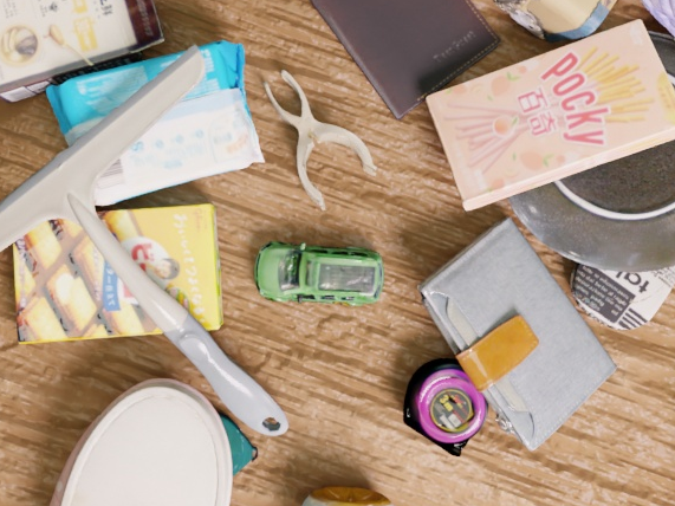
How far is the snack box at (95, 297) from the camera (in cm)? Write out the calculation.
Opposite edges: (14, 280), (219, 265)
Real size ≈ 14.2 cm
Apparent size = √((219 − 14)² + (280 − 265)²) = 206 px
Focal length ≈ 1080 px
Depth = focal length × real size ÷ apparent size = 1080 × 14.2 ÷ 206 = 74.4 cm
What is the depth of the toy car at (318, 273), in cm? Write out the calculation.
Opposite edges: (254, 269), (384, 278)
Real size ≈ 9.0 cm
Apparent size = √((384 − 254)² + (278 − 269)²) = 130 px
Depth = focal length × real size ÷ apparent size = 1080 × 9.0 ÷ 130 = 74.8 cm
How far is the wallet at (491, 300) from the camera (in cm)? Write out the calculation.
Opposite edges: (458, 254), (572, 414)
Real size ≈ 13.3 cm
Apparent size = √((572 − 458)² + (414 − 254)²) = 196 px
Depth = focal length × real size ÷ apparent size = 1080 × 13.3 ÷ 196 = 73.3 cm
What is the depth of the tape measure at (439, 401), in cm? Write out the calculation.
Opposite edges: (410, 378), (482, 426)
Real size ≈ 6.0 cm
Apparent size = √((482 − 410)² + (426 − 378)²) = 87 px
Depth = focal length × real size ÷ apparent size = 1080 × 6.0 ÷ 87 = 74.5 cm
